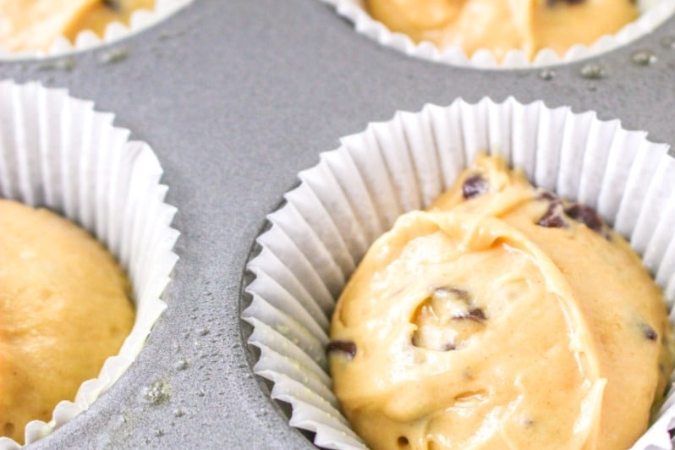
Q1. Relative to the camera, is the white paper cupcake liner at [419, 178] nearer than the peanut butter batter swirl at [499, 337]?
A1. Nope

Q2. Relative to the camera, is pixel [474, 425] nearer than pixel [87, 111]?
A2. Yep

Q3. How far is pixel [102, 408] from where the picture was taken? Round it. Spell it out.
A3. Eighteen centimetres

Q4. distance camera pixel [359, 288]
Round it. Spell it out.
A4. Twenty centimetres

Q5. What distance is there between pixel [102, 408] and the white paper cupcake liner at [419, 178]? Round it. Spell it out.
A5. Six centimetres

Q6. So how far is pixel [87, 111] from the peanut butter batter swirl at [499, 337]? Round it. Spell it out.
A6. Eight centimetres

